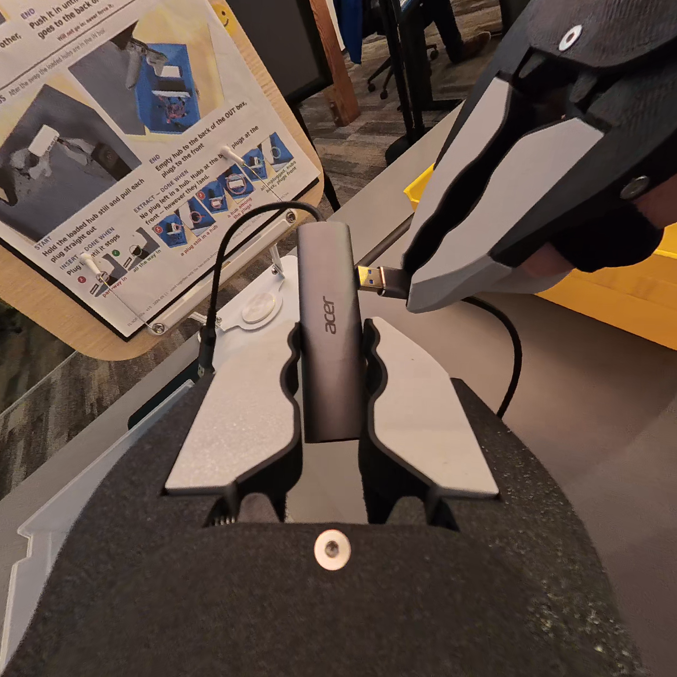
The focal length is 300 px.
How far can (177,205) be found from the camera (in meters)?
0.307

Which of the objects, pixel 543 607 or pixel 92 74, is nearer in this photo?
pixel 543 607

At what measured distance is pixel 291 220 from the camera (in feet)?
1.130

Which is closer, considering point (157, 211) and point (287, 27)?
point (157, 211)

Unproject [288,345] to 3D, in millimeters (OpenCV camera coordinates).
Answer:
(-18, 3, 107)

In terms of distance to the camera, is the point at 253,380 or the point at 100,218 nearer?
the point at 253,380

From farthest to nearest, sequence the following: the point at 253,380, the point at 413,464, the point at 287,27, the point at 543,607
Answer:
the point at 287,27, the point at 253,380, the point at 413,464, the point at 543,607

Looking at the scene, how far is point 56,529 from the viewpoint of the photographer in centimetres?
29.8

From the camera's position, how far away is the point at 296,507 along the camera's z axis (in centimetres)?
29.5

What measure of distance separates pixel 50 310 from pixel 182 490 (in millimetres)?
346

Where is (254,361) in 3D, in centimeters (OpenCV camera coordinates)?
(-2.8, 0.8, 9.8)

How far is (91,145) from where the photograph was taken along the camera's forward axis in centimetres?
26.9

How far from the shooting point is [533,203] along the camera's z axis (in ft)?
0.312

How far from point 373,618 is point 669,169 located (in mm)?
118

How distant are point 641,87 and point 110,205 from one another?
370 mm

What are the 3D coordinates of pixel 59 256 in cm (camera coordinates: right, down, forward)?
(-26.6, -7.8, 28.0)

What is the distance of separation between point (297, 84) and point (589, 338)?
0.860 m

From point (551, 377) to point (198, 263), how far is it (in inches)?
14.66

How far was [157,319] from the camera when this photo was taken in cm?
31.9

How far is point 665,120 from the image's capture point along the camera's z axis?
7.0cm

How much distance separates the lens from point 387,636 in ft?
0.132

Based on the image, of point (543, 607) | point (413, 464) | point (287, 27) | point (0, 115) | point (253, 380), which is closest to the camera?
point (543, 607)

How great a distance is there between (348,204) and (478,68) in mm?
2697
